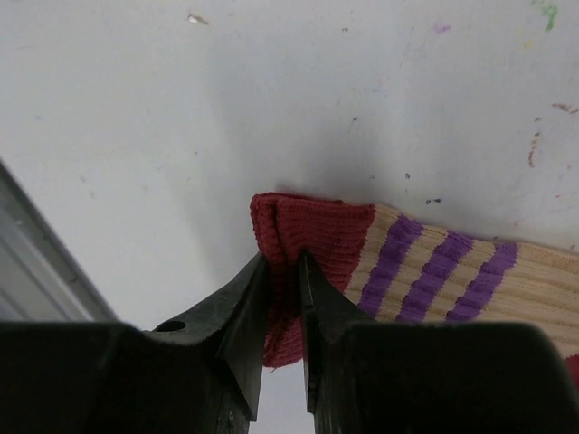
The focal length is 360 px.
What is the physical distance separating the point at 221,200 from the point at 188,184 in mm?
15

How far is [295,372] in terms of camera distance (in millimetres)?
220

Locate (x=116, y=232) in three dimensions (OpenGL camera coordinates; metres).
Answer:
(-0.088, -0.009, -0.172)

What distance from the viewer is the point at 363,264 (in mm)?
150

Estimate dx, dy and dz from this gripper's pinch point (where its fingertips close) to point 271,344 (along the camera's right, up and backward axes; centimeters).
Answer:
(-0.5, -3.6, 0.0)

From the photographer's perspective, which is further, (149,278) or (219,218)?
(149,278)

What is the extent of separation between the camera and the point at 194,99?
130 millimetres

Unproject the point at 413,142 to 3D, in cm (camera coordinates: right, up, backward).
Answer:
(4.3, 2.7, -13.0)

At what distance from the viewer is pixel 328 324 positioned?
7.6cm

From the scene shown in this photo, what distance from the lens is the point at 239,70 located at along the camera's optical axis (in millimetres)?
123

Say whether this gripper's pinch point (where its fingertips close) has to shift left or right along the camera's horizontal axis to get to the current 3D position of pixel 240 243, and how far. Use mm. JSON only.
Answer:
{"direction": "left", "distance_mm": 21}

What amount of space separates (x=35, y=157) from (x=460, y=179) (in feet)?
0.581

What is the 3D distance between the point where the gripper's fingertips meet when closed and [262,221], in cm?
2.6

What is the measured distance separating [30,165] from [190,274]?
0.086 meters

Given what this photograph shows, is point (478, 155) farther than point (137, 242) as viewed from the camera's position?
No

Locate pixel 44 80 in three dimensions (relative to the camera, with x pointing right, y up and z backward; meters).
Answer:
(-0.095, 0.051, -0.133)

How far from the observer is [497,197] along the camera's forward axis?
0.455 feet

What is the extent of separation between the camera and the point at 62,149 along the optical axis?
14.9 centimetres

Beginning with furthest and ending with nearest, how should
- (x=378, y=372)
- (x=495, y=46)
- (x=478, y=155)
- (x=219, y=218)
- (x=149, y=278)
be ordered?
(x=149, y=278)
(x=219, y=218)
(x=478, y=155)
(x=495, y=46)
(x=378, y=372)

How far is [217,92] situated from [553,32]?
10.9 centimetres

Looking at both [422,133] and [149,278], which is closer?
[422,133]

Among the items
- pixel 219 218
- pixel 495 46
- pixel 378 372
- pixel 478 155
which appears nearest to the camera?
pixel 378 372

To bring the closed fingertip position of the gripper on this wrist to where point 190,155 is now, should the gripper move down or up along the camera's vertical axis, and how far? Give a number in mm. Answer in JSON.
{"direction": "up", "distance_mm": 43}

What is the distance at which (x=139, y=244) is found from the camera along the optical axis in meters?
0.175

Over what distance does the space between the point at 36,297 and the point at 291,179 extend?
175 millimetres

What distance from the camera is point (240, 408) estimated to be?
0.075m

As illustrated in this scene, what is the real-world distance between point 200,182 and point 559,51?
0.439ft
